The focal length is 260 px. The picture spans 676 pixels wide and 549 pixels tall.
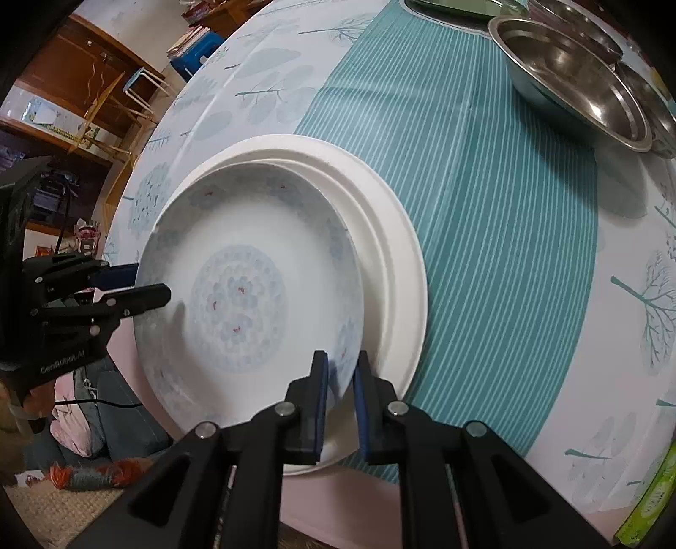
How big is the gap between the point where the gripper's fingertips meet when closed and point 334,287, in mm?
38

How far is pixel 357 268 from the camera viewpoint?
0.382 feet

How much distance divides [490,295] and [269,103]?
228mm

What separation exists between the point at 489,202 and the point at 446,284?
0.06 m

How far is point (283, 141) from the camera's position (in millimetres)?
147

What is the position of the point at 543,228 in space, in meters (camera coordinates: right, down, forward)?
(0.122, -0.037, 0.117)

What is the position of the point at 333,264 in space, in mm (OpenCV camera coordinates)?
(-3, -13, 131)

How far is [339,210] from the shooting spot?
138 millimetres

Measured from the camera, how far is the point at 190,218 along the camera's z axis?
6.19 inches

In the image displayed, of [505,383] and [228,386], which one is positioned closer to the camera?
[505,383]

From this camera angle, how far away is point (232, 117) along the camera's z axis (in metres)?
0.19

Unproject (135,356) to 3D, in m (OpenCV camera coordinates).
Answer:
(-0.209, 0.067, 0.197)

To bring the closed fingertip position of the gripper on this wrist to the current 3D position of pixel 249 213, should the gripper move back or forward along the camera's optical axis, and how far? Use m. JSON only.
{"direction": "forward", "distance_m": 0.023}

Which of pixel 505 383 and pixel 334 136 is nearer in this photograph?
pixel 505 383

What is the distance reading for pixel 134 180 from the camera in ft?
0.76

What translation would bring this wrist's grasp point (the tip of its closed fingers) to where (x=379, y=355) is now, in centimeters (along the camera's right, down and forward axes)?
(1.8, -0.5, -0.8)

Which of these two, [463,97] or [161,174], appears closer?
[463,97]

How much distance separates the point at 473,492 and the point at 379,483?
4.27 inches

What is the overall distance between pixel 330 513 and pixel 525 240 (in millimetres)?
222

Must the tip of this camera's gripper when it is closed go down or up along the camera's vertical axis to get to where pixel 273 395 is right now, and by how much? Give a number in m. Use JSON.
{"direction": "down", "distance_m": 0.025}

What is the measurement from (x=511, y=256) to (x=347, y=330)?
0.10 m

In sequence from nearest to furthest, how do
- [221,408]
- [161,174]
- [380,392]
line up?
1. [380,392]
2. [221,408]
3. [161,174]

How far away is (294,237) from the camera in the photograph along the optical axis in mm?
143

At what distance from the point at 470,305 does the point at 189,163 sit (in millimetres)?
262

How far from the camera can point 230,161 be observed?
0.16 meters

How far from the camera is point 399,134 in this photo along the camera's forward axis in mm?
145

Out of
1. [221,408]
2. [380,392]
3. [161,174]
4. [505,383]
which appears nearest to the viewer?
[380,392]
